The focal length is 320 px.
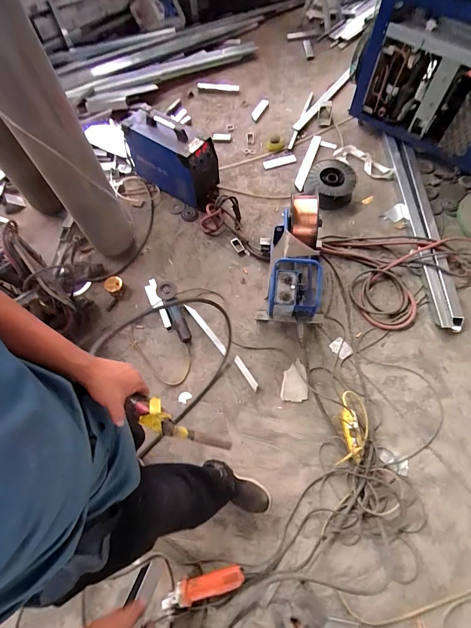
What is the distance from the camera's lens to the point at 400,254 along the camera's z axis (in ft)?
5.055

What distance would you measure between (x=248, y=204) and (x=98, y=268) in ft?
2.694

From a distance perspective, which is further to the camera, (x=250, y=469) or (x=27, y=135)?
(x=250, y=469)

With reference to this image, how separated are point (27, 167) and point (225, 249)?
0.860m

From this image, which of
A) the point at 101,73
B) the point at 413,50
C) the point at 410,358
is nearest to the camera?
the point at 410,358

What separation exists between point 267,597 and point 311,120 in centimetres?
223.8

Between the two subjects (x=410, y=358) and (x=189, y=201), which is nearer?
(x=410, y=358)

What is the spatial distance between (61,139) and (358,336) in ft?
4.408

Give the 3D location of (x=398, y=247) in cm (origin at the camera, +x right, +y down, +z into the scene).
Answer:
(78.5, -31.9, 154.2)

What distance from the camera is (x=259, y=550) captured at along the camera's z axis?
111.9 cm

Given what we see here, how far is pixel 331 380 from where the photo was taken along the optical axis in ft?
4.358

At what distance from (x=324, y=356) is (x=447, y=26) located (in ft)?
5.148

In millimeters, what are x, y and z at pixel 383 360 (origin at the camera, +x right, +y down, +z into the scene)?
(635, 198, 1374)

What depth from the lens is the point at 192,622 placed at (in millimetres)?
1039

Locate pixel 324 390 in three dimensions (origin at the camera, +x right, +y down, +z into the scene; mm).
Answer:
(365, 311, 1303)

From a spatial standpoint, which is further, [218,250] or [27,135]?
[218,250]

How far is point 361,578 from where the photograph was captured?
3.524 feet

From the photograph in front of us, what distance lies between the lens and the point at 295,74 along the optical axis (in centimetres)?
217.9

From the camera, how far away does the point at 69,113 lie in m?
1.052

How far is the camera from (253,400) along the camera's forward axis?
4.306 feet

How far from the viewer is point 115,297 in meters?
1.508

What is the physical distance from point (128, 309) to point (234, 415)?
68.6 centimetres

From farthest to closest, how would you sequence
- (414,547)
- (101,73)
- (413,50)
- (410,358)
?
(101,73)
(413,50)
(410,358)
(414,547)
